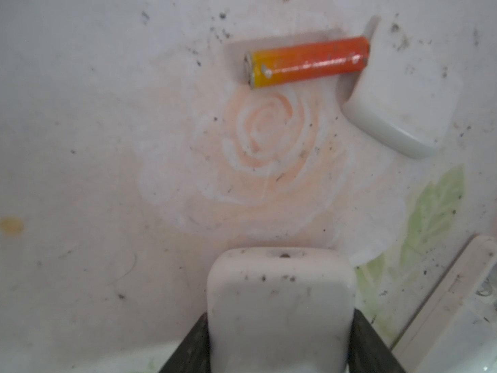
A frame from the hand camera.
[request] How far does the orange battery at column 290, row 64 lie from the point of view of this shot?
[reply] approx. 3 in
